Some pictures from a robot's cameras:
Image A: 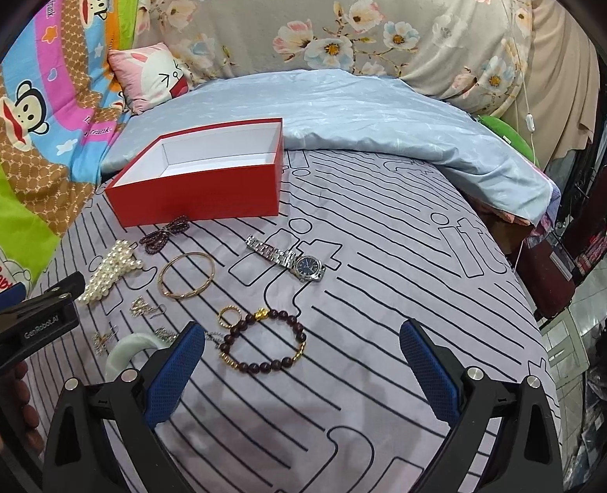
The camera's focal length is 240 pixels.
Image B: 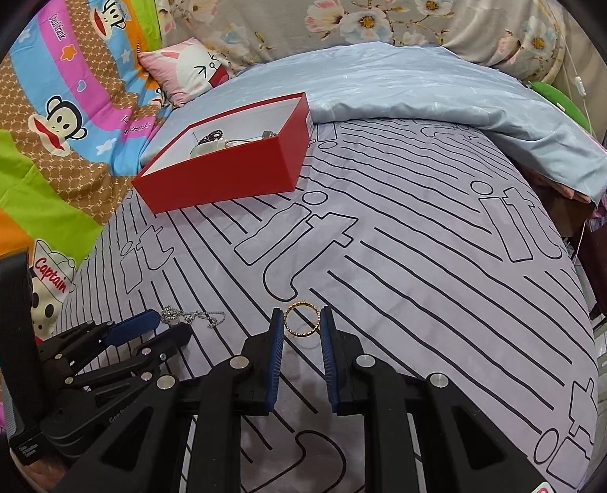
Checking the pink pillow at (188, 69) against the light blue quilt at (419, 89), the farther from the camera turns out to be the pink pillow.
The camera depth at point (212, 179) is 9.9 inches.
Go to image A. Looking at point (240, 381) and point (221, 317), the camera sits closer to point (240, 381).
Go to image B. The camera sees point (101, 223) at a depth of 16.2 inches.
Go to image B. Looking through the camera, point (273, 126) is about 14.6 inches away.
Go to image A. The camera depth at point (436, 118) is 23.1 inches.
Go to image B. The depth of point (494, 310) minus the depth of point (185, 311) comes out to -2.6 inches.
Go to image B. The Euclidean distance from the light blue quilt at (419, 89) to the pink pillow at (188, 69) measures 35.1 inches.
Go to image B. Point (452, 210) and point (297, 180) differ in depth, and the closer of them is point (452, 210).
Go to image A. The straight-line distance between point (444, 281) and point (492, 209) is 13.7 inches.
